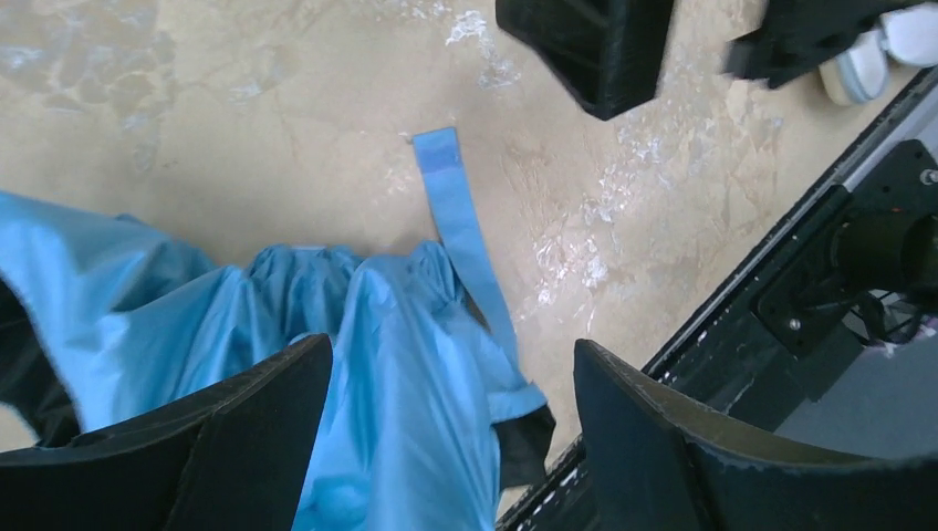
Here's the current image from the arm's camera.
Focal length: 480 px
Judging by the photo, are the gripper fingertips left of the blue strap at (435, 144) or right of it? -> Right.
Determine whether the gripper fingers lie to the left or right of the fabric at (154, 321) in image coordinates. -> Right.
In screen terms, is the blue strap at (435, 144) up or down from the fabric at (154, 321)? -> Up.
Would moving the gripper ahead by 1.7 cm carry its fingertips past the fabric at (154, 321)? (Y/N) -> N.
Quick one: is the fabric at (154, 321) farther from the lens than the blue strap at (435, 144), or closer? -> Closer.
